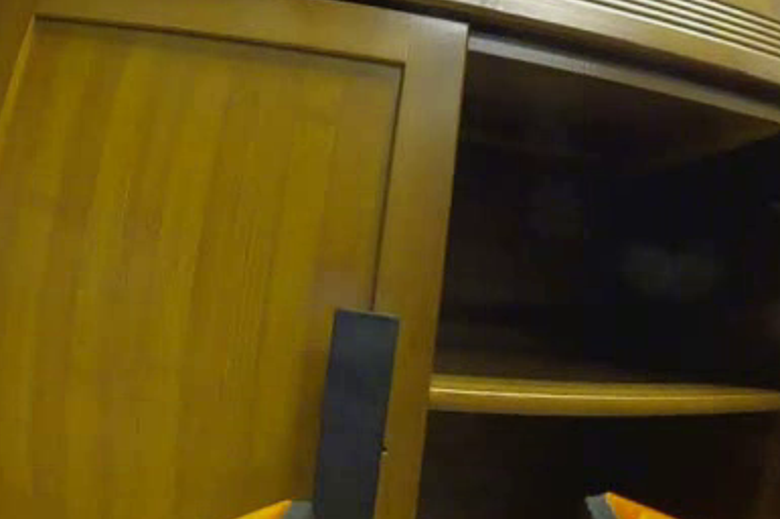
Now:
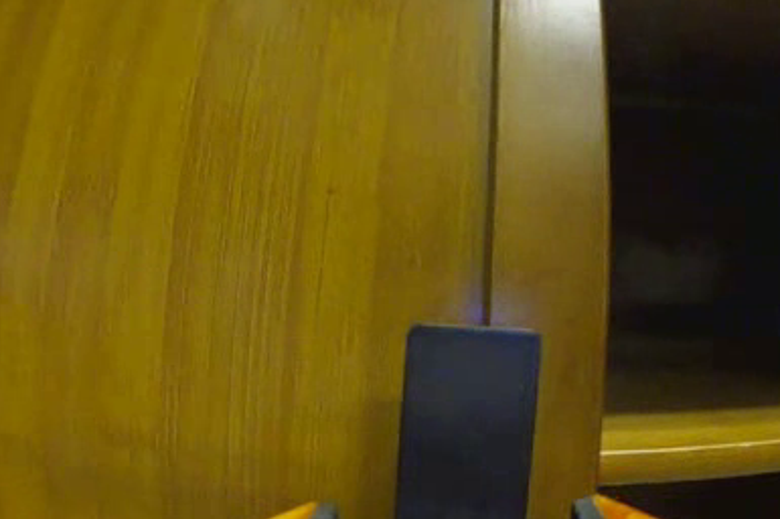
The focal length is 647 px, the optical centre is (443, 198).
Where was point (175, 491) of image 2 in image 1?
[185, 398]
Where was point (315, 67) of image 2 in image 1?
[285, 157]
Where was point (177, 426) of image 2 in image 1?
[191, 359]
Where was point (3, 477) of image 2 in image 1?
[66, 394]
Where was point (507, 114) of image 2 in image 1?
[394, 202]
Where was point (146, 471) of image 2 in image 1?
[168, 386]
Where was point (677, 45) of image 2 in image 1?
[526, 116]
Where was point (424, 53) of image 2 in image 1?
[348, 155]
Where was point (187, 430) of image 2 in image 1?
[197, 361]
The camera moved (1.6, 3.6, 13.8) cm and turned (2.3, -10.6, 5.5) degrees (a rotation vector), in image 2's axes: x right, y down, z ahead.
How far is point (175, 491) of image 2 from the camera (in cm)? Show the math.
Same point in image 1: (185, 398)
Lens distortion: too large to triangulate
Depth ≈ 15.2 cm
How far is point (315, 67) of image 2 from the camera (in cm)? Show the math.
Same point in image 1: (285, 157)
Lens distortion: too large to triangulate
Depth ≈ 17.4 cm
